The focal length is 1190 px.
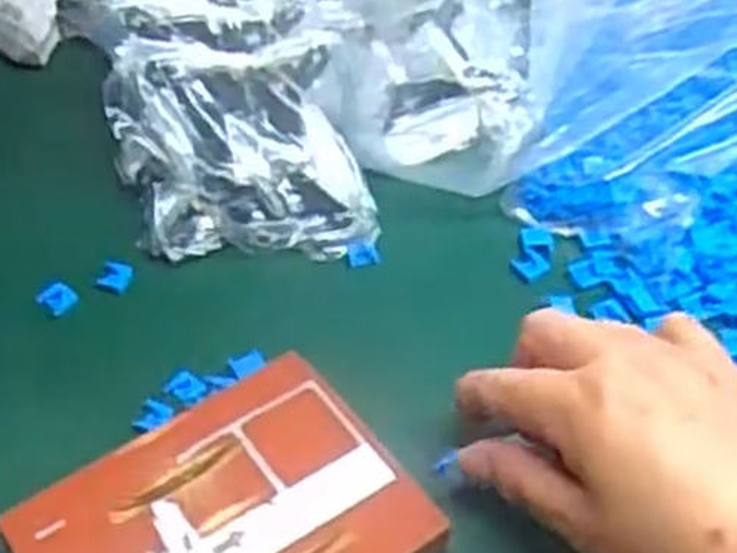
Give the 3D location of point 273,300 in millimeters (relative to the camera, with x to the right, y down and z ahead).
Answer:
(-44, 11, 554)

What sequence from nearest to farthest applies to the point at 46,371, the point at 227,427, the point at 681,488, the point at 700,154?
the point at 681,488, the point at 227,427, the point at 46,371, the point at 700,154

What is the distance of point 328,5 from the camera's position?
2.135 feet

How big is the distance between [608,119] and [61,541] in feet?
1.089

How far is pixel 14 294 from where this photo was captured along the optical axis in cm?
53.7

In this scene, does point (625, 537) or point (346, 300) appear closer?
point (625, 537)

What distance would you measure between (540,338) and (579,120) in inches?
6.94

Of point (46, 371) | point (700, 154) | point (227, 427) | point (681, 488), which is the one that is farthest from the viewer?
point (700, 154)

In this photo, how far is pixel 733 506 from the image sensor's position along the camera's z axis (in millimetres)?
388

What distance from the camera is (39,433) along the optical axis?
0.512m

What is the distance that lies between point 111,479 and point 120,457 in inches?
0.47

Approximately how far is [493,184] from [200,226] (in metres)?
0.149

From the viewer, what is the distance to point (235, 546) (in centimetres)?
43.4

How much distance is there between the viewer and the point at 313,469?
0.457m

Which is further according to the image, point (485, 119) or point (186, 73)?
point (485, 119)

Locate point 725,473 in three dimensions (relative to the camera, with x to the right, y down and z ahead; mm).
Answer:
(115, 64, 394)

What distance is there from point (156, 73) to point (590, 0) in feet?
0.826

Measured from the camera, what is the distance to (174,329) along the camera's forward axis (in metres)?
0.546

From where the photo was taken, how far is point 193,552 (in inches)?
16.97

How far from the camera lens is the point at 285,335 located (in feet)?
1.799

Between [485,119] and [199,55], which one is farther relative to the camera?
[485,119]

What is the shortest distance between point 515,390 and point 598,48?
26.0 cm

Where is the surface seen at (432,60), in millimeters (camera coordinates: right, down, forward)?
(33, -113, 627)
